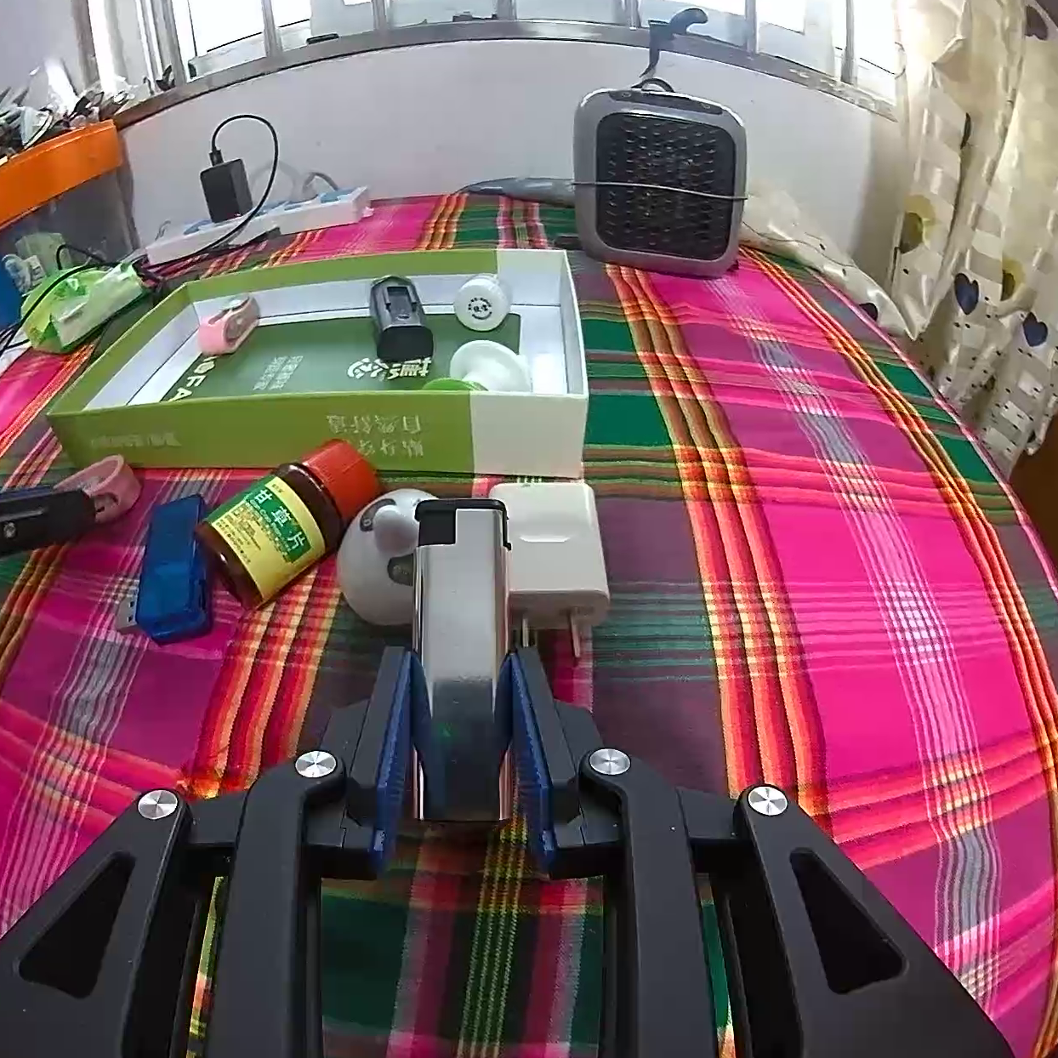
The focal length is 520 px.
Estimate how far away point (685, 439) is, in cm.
19.2
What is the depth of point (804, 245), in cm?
34.7
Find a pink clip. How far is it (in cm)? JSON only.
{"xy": [110, 485], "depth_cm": 17.9}
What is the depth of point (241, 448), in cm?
18.9
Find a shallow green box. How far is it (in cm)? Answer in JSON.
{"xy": [323, 304], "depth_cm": 28.5}
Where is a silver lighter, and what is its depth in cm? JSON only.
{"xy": [460, 627], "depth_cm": 11.6}
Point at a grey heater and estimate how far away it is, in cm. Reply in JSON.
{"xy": [659, 158], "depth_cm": 25.0}
